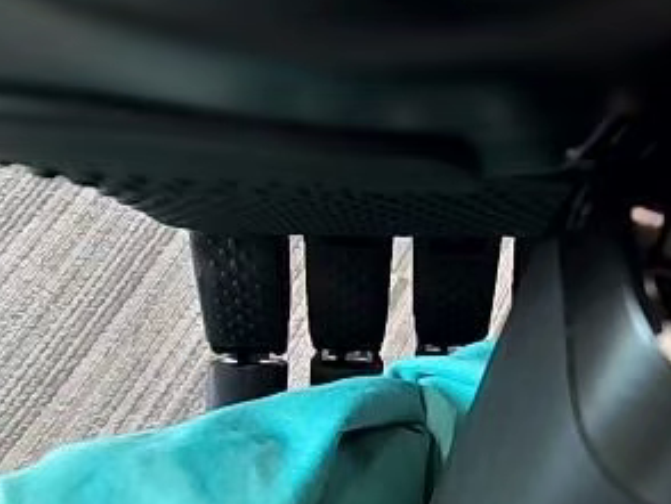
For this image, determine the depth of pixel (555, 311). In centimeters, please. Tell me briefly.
The camera sees pixel (555, 311) at a depth of 6.3 cm.
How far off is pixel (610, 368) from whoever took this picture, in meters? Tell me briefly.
Measured from the camera, pixel (610, 368) is 0.055 m away.
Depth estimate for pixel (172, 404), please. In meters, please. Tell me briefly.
In camera coordinates, pixel (172, 404) has a depth of 0.521 m.
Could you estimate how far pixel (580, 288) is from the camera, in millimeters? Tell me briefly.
Pixel (580, 288) appears at a camera distance of 60 mm.
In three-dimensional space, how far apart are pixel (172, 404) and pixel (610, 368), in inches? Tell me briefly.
The distance of pixel (172, 404) from pixel (610, 368) is about 19.7 in.
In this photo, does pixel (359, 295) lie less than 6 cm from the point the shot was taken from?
No.
